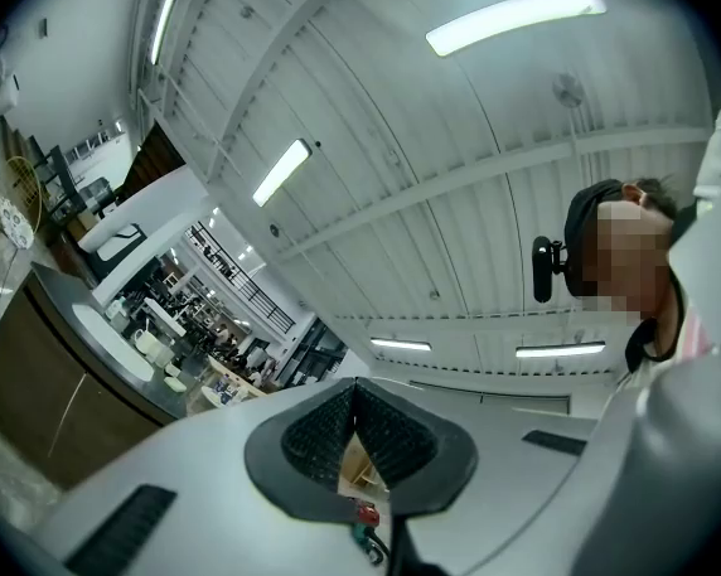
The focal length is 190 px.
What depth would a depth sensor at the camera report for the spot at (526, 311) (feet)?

6.2 feet

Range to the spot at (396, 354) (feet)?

14.4 feet

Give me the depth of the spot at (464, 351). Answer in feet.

10.0 feet

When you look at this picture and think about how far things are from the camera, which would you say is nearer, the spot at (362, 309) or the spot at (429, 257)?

the spot at (429, 257)

